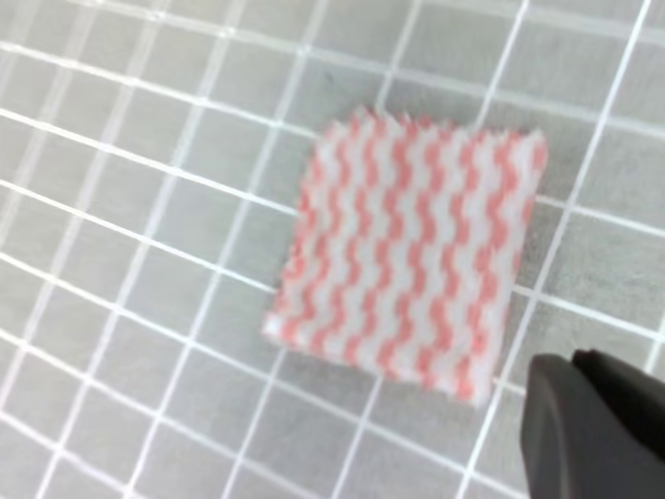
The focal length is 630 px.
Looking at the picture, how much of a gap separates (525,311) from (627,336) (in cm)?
3.8

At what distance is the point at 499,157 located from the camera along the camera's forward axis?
276 mm

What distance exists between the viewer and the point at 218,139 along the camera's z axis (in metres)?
0.328

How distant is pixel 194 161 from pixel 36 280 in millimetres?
112

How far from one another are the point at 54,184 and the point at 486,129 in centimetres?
23.7

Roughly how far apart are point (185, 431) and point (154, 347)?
4.5 centimetres

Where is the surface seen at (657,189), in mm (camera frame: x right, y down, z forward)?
(133, -31, 252)

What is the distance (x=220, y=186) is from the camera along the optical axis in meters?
0.322

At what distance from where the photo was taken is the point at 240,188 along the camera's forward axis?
0.318 m

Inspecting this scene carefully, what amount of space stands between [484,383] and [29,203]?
268 mm

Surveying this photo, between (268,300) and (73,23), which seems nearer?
(268,300)

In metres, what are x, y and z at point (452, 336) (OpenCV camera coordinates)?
(0.055, 0.029, 0.265)

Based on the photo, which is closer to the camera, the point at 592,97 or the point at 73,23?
the point at 592,97

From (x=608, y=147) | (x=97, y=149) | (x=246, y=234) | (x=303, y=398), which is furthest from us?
(x=97, y=149)

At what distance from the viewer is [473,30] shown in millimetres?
291

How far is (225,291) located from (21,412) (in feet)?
0.432

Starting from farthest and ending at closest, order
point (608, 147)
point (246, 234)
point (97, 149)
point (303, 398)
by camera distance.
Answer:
point (97, 149) → point (246, 234) → point (303, 398) → point (608, 147)

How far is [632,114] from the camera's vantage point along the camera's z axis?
0.856 ft

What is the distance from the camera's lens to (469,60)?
28.9 cm

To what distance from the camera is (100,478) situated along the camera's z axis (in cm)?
31.4

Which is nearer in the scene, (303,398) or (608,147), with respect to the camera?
(608,147)

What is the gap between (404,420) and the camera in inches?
10.56

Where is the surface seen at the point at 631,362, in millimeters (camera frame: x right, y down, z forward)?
(118, 36, 243)
